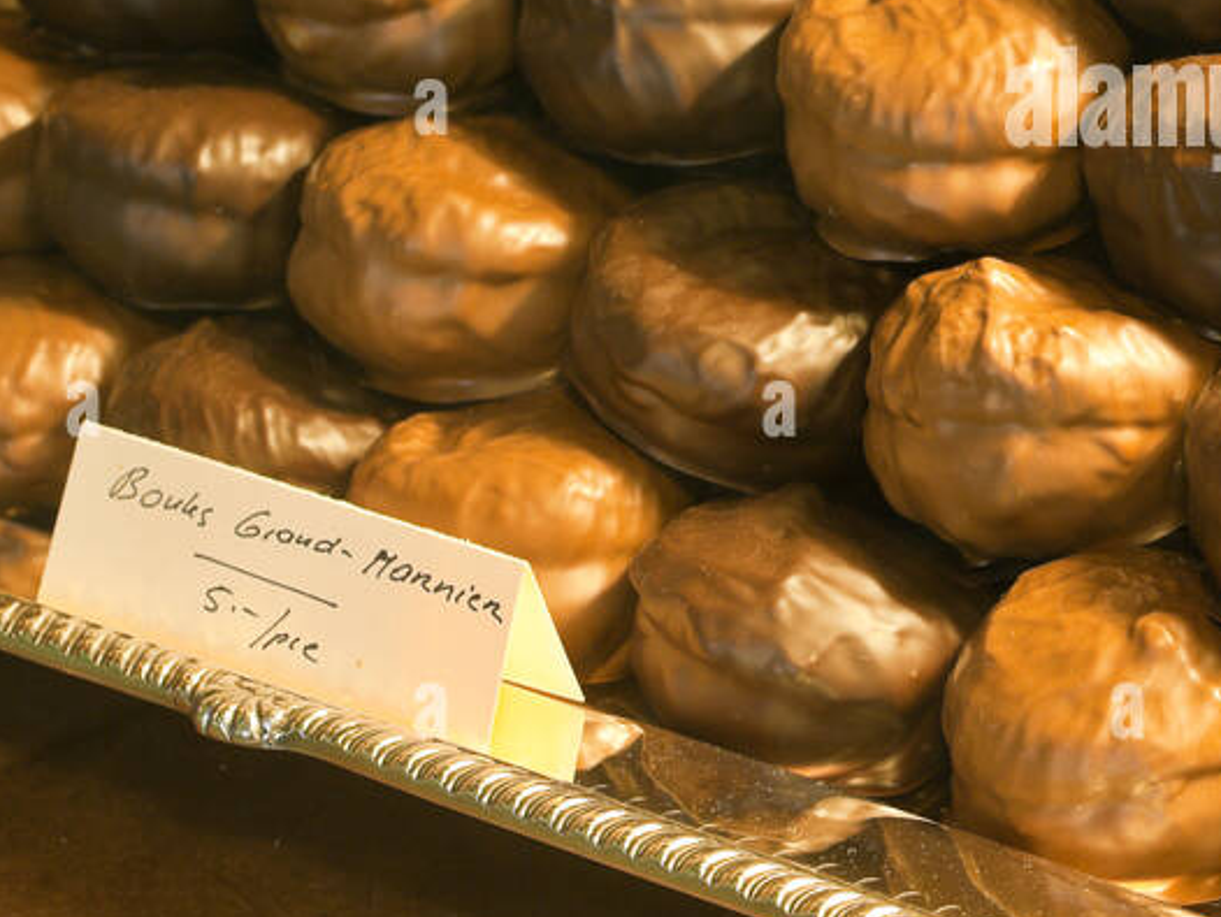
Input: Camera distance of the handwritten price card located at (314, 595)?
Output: 708 millimeters.
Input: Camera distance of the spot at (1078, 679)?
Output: 660 millimeters.
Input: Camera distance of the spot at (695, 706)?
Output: 694 millimeters.
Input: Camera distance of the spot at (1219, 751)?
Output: 658 millimeters.
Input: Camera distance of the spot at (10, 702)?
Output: 792 millimeters.
